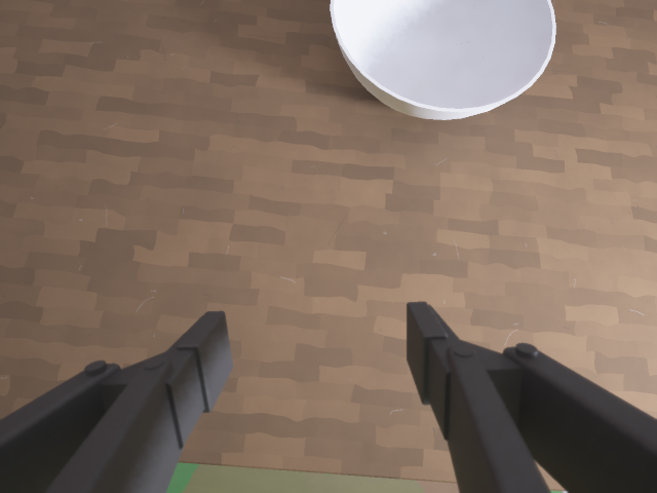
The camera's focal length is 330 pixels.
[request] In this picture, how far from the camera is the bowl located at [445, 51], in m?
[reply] about 0.349 m
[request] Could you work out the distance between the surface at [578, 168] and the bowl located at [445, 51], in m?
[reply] about 0.180 m
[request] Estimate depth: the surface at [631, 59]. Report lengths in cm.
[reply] about 36.4 cm
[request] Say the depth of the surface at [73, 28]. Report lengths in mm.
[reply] about 336 mm
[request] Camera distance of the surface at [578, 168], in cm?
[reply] about 33.2 cm
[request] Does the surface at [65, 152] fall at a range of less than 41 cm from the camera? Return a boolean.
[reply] true
